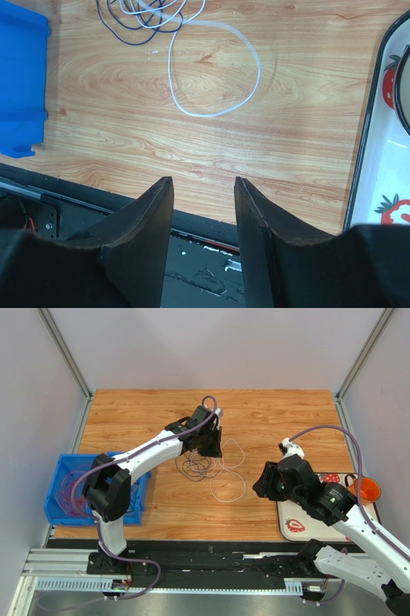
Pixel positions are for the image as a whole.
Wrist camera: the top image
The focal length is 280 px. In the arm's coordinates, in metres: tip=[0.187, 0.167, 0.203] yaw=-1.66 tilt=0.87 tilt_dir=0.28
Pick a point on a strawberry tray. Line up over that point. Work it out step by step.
Strawberry tray: at (377, 192)
Where the gripper would land: (268, 154)
Offset right in the image: about 0.112 m
Offset up in the image: about -0.036 m
Image right, in the arm's axes = (cos(yaw), sin(yaw)) = (cos(-1.66), sin(-1.66)) = (-0.089, -0.996)
Image up, in the arm's axes = (-sin(yaw), cos(yaw)) = (0.996, -0.089)
Move = offset right * image right + offset up * image up = 0.112 * (-0.089, -0.996) + (-0.036) * (0.996, -0.089) = (-0.046, -0.108) m
Target = tip + move = (0.187, 0.167) + (-0.046, -0.108) = (0.141, 0.059) m
Distance to move = sqrt((-0.046)^2 + (-0.108)^2) = 0.117 m
Lined up to begin with (within 0.02 m)? 0.117 >= 0.02, so no
